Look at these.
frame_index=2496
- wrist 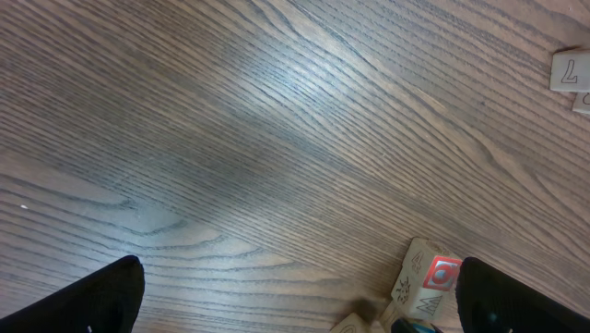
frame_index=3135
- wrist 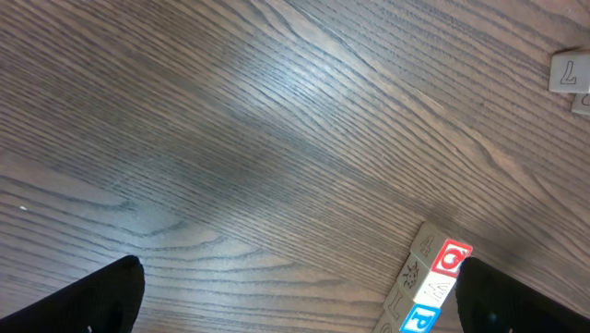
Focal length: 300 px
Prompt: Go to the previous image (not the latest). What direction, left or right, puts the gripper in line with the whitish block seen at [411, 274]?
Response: right

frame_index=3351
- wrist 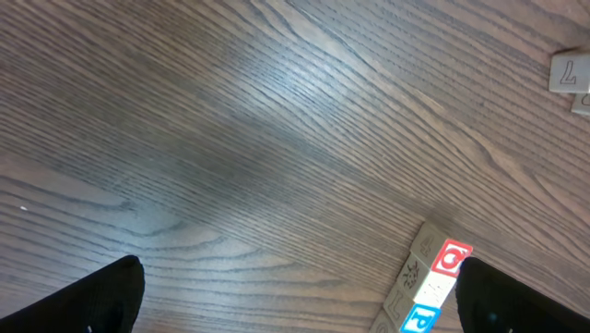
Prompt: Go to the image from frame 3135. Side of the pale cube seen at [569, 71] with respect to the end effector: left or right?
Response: right

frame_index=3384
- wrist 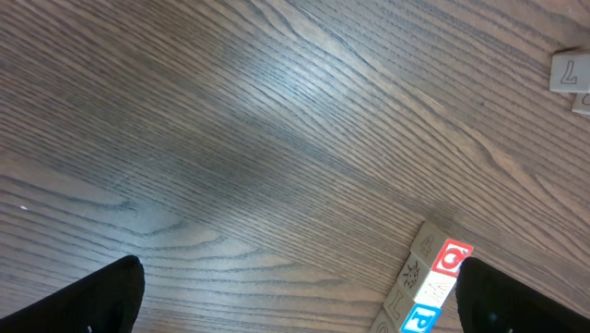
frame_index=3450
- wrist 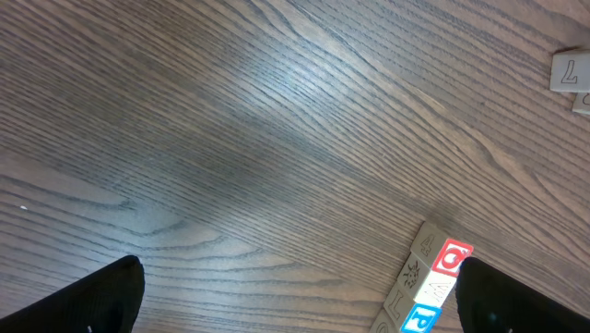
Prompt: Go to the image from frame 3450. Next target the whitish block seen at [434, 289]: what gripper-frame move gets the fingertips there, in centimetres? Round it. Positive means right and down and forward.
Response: (+11, +12, +11)

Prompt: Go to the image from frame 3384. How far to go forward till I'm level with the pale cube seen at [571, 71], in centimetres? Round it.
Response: 17

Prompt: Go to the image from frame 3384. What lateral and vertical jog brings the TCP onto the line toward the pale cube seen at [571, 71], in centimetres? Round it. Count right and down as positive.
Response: (+21, -4)

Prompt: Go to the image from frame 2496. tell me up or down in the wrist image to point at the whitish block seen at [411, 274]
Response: down

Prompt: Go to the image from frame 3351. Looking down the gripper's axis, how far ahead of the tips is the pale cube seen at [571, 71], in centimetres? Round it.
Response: 17

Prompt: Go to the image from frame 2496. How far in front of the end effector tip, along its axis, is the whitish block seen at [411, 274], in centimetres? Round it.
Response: 12

